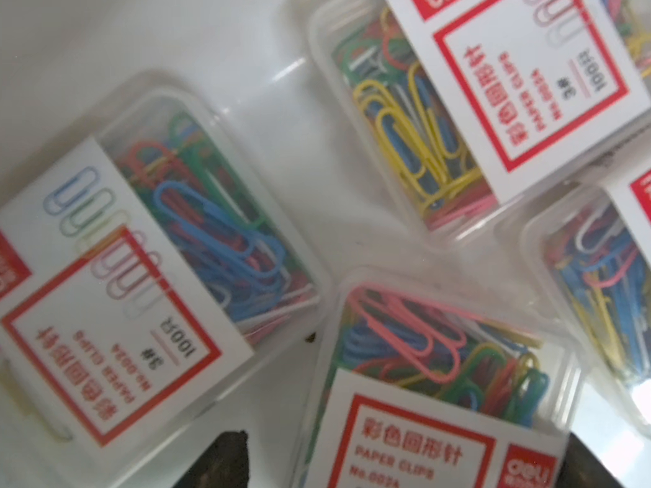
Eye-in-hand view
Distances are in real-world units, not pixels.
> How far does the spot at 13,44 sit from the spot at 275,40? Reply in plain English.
Close to 6.2cm.
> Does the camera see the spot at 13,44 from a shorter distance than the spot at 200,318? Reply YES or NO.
NO
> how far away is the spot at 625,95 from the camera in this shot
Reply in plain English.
Around 7.1cm.
